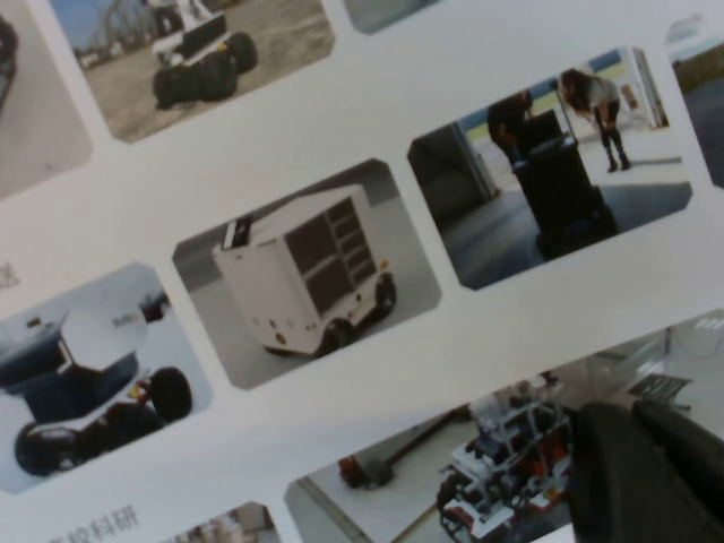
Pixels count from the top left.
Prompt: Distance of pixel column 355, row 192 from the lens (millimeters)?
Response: ~119 mm.

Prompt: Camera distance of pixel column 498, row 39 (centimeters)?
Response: ~11.4 cm.

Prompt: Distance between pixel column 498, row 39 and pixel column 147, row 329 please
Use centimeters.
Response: ~7.8 cm.

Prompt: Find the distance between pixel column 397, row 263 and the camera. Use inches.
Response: ~4.8 in.

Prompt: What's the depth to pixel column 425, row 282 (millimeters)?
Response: ~121 mm.

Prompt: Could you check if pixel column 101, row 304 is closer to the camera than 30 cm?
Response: Yes.

